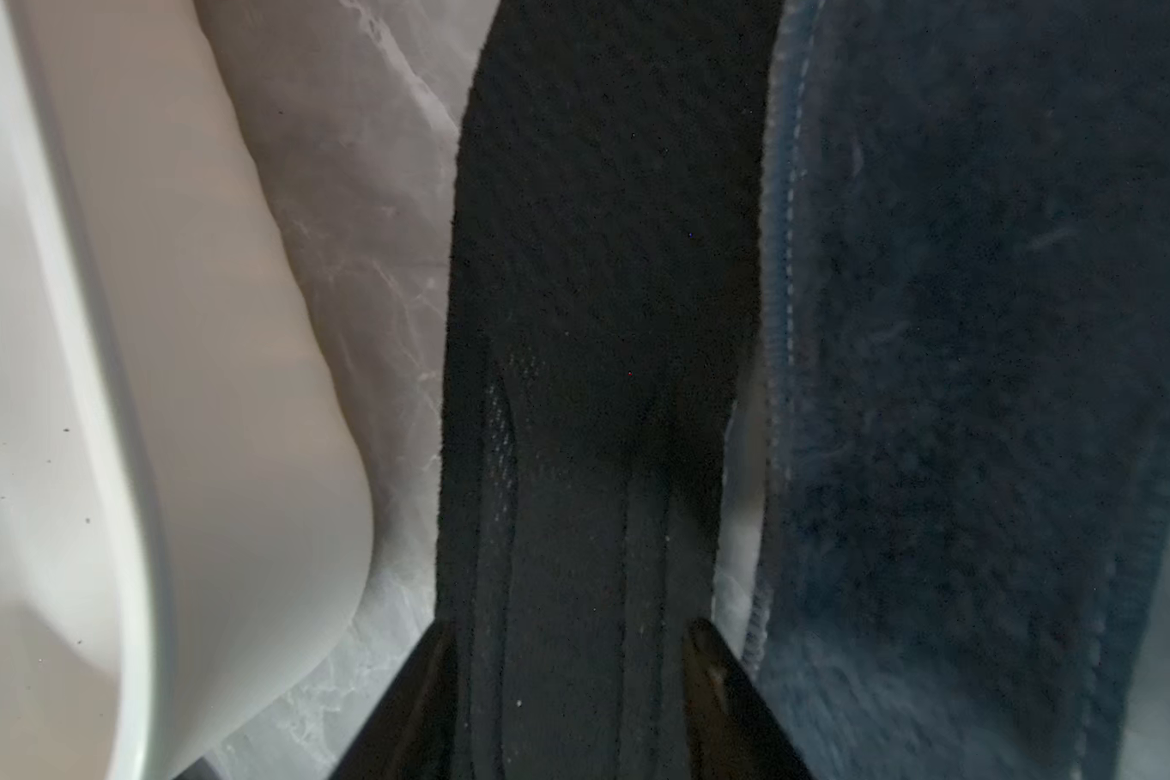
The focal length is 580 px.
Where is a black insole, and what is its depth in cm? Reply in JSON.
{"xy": [619, 179], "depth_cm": 12.9}
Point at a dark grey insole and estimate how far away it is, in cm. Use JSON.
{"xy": [1057, 269], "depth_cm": 9.6}
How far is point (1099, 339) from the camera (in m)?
0.094
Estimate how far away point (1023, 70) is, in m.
0.096
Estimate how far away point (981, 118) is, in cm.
9.9
